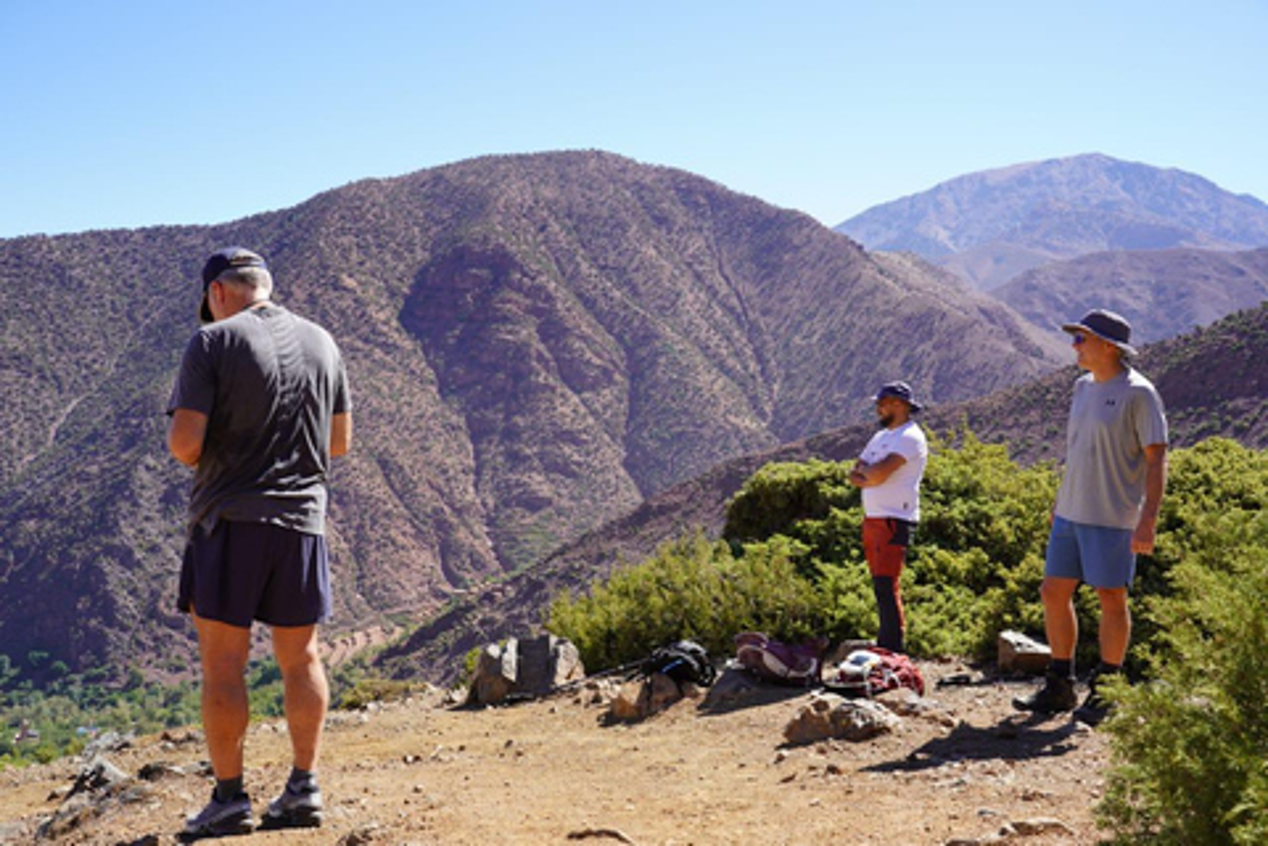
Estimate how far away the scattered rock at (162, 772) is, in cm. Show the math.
Edge pixels: (137, 776), (182, 768)
True size ≈ 21.8 cm
Apparent size = √((182 - 137)² + (776 - 768)²) = 46 px
Focal length ≈ 1140 px
Depth = focal length × true size / apparent size = 1140 × 21.8 / 46 = 540.3 cm
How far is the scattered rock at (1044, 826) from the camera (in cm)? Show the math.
Edge pixels: (1010, 828), (1068, 825)
True size ≈ 17.7 cm
Apparent size = √((1068 - 1010)² + (828 - 825)²) = 58 px
Depth = focal length × true size / apparent size = 1140 × 17.7 / 58 = 347.9 cm
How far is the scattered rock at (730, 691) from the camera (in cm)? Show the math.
Edge pixels: (742, 668), (710, 711)
True size ≈ 30.5 cm
Apparent size = √((742 - 710)² + (711 - 668)²) = 54 px
Depth = focal length × true size / apparent size = 1140 × 30.5 / 54 = 643.9 cm
